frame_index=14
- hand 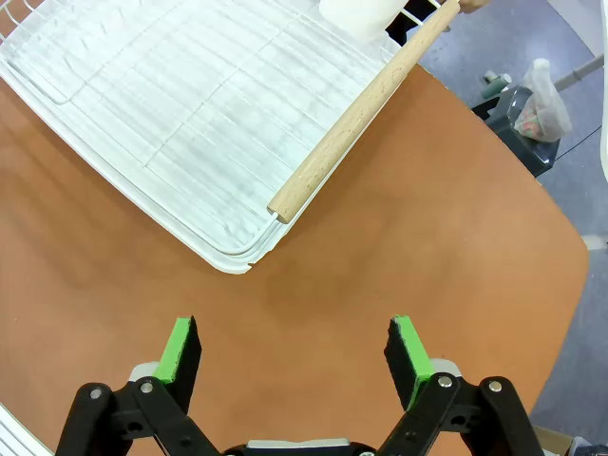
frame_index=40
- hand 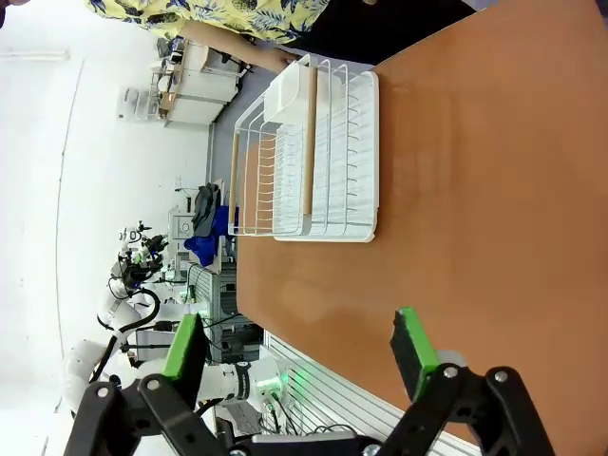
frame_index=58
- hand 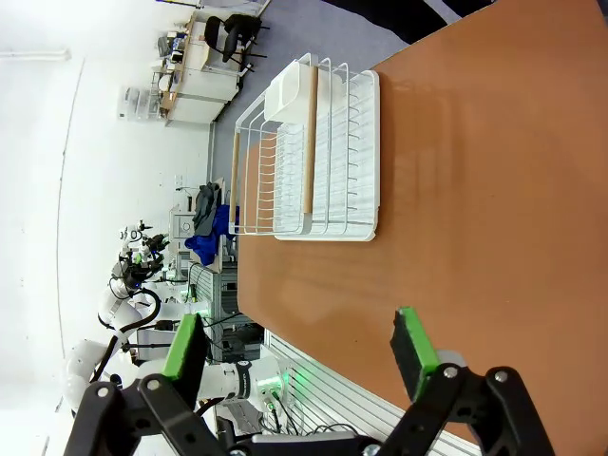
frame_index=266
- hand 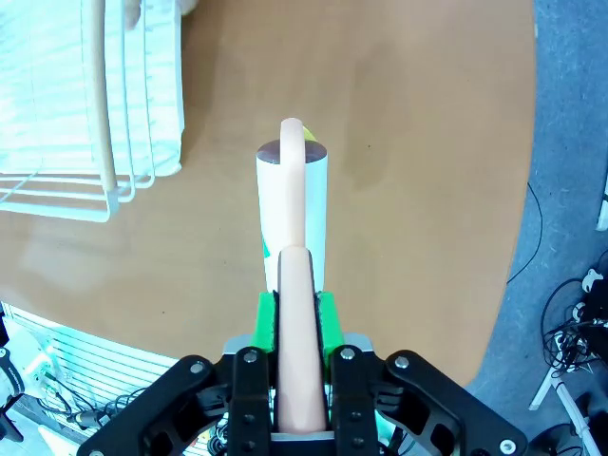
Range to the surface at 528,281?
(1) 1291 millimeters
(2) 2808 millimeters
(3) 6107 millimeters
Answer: 1
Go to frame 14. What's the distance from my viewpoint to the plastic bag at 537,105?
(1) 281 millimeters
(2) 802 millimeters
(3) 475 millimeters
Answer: 2
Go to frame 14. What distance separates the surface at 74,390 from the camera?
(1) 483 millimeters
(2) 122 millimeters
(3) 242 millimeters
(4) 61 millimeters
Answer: 3
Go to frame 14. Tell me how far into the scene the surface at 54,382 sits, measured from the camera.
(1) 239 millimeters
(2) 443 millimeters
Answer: 1
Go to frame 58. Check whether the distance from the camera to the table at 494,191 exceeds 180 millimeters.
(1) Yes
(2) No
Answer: 1
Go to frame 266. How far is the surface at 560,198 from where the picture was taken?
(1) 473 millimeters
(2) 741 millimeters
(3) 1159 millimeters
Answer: 3
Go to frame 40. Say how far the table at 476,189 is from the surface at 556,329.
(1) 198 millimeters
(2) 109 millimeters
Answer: 1
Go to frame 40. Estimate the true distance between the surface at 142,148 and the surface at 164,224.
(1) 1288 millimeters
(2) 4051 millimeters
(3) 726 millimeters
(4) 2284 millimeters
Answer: 1
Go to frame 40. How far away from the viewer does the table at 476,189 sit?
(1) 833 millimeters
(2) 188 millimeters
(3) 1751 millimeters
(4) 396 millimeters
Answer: 4
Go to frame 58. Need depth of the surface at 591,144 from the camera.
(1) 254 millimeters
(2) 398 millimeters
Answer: 1
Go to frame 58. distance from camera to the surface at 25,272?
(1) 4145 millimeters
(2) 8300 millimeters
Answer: 1
